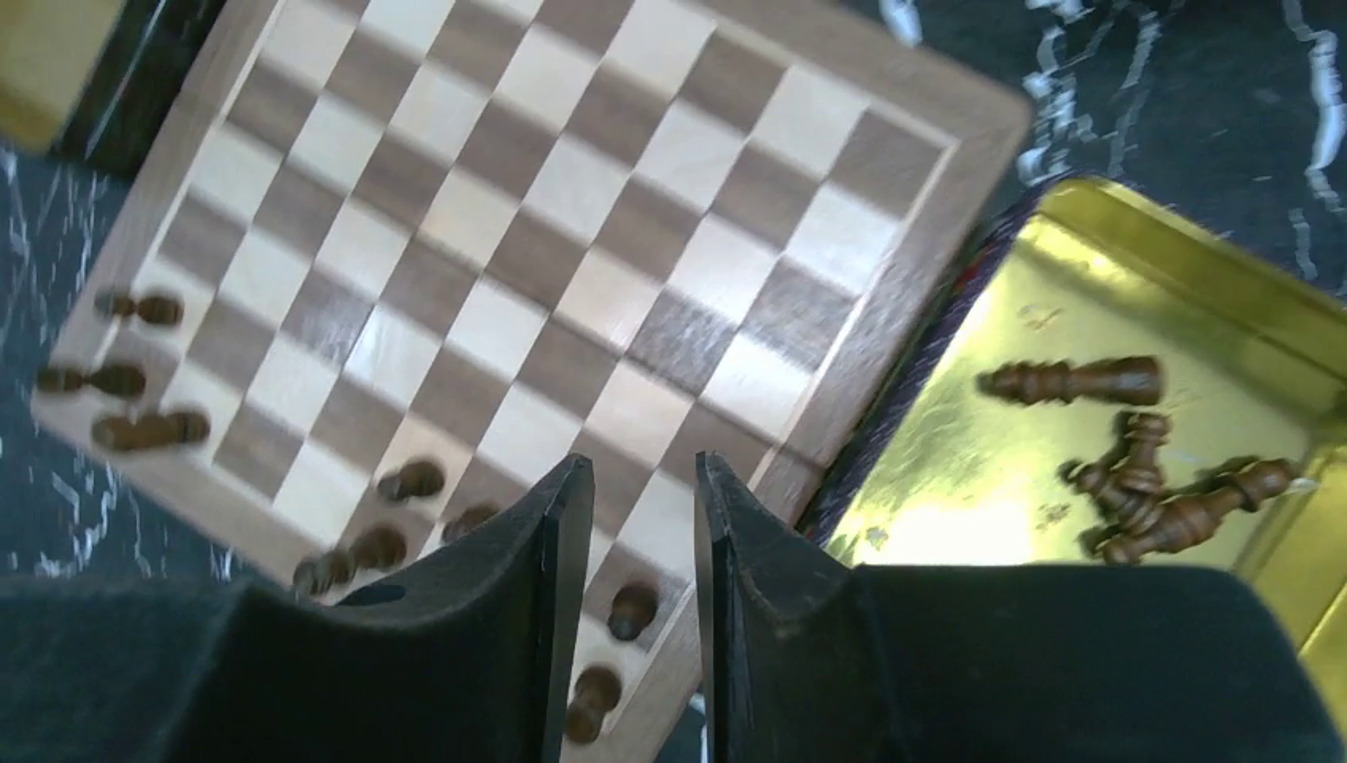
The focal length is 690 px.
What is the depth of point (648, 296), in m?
0.246
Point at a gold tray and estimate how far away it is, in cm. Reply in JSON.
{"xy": [1120, 282], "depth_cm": 24.6}
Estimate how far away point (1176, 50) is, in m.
0.249
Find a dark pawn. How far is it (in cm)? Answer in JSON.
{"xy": [119, 380], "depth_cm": 26.2}
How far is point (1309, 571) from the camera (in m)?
0.240
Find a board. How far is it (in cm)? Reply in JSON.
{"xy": [536, 229], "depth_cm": 25.1}
